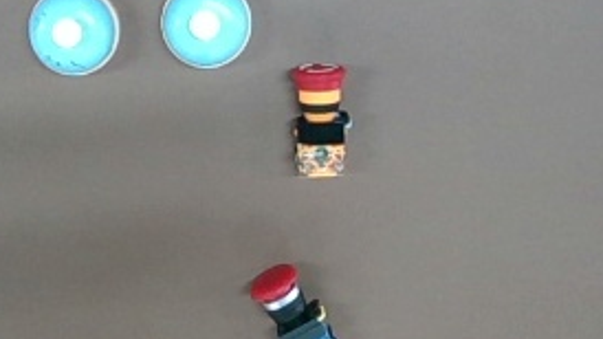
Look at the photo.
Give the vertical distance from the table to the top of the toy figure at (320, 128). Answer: It reaches 3.0cm.
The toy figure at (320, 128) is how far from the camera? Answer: 59.6cm, roughly.
